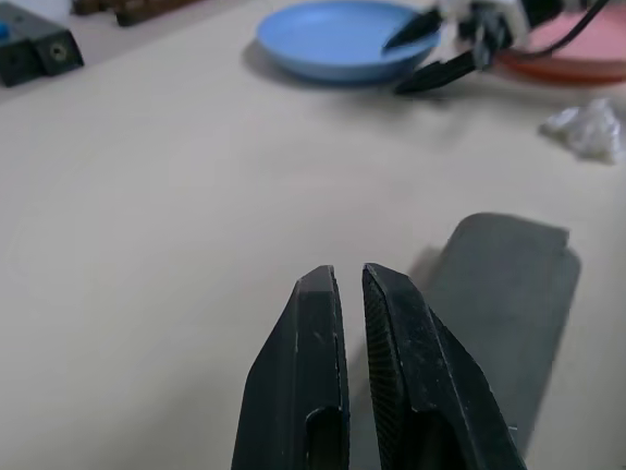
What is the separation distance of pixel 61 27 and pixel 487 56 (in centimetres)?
42.2

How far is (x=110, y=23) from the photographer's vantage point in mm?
581

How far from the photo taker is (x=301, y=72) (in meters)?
0.404

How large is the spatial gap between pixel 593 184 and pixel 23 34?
0.537 meters

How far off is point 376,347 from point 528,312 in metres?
0.125

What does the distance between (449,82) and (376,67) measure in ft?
0.217

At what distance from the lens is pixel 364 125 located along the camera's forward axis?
34.9 centimetres

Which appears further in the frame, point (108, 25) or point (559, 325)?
point (108, 25)

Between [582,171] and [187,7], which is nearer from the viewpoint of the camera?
[582,171]

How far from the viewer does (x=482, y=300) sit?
0.603 feet

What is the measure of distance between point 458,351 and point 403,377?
0.041 ft

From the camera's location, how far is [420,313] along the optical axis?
0.075 meters

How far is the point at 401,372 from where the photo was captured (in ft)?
0.209

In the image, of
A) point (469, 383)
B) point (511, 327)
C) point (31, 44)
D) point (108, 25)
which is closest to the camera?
point (469, 383)

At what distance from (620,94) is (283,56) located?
302 mm

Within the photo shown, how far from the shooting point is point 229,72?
437 mm

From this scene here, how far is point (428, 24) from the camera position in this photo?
38.7cm

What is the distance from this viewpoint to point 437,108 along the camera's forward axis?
366 mm

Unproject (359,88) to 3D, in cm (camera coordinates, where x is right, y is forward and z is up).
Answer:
(4.3, 39.8, 13.5)

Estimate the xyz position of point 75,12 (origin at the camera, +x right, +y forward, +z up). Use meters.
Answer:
(-0.342, 0.610, 0.321)

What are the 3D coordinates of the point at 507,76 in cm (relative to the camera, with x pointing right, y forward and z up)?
(18.4, 40.5, 14.9)

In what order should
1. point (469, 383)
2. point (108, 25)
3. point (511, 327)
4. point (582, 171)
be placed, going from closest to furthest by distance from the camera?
1. point (469, 383)
2. point (511, 327)
3. point (582, 171)
4. point (108, 25)

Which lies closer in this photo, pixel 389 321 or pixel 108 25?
pixel 389 321
